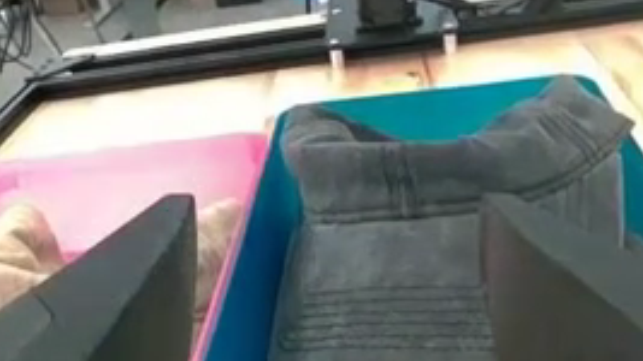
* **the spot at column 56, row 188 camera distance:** 49.1 cm
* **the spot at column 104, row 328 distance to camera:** 6.8 cm
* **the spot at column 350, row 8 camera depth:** 81.6 cm
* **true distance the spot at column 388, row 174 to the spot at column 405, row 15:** 43.8 cm
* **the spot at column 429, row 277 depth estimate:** 32.7 cm
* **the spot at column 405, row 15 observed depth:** 75.3 cm
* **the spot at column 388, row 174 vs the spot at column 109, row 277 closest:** the spot at column 109, row 277
